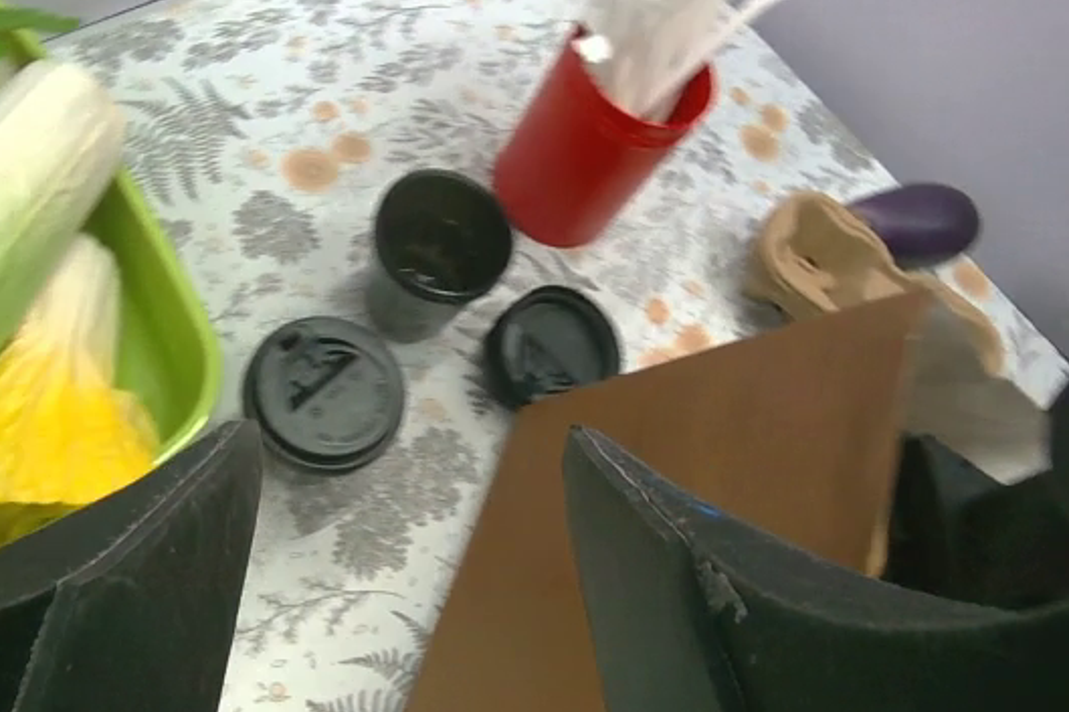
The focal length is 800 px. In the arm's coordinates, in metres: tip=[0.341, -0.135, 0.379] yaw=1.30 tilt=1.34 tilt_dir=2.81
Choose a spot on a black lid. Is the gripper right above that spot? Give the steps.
Black lid: at (324, 381)
Spot straight below the gripper: (251, 639)
Offset right in the image ≈ 0.018 m
Offset up in the image ≈ 0.122 m
Image right, in the arm's axes = (cos(yaw), sin(yaw)) = (cos(1.30), sin(1.30)) = (0.267, 0.964)
Image up, in the arm's axes = (-sin(yaw), cos(yaw)) = (-0.964, 0.267)
Move = offset right × image right + offset up × image up = 0.018 × (0.267, 0.964) + 0.122 × (-0.964, 0.267) = (-0.113, 0.050) m
New position = tip + move = (0.341, -0.135) + (-0.113, 0.050) = (0.228, -0.085) m
Distance to move = √((-0.113)² + 0.050²) = 0.124 m
Lined up (within 0.02 m)? 0.124 ≥ 0.02, so no
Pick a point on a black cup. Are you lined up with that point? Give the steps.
Black cup: at (441, 233)
Spot straight below the gripper: (251, 639)
Offset right in the image ≈ 0.098 m
Offset up in the image ≈ 0.261 m
Image right, in the arm's axes = (cos(yaw), sin(yaw)) = (cos(1.30), sin(1.30)) = (0.267, 0.964)
Image up, in the arm's axes = (-sin(yaw), cos(yaw)) = (-0.964, 0.267)
Move = offset right × image right + offset up × image up = 0.098 × (0.267, 0.964) + 0.261 × (-0.964, 0.267) = (-0.225, 0.164) m
New position = tip + move = (0.341, -0.135) + (-0.225, 0.164) = (0.116, 0.029) m
Distance to move = √((-0.225)² + 0.164²) = 0.278 m
Lined up (within 0.02 m)? 0.278 ≥ 0.02, so no
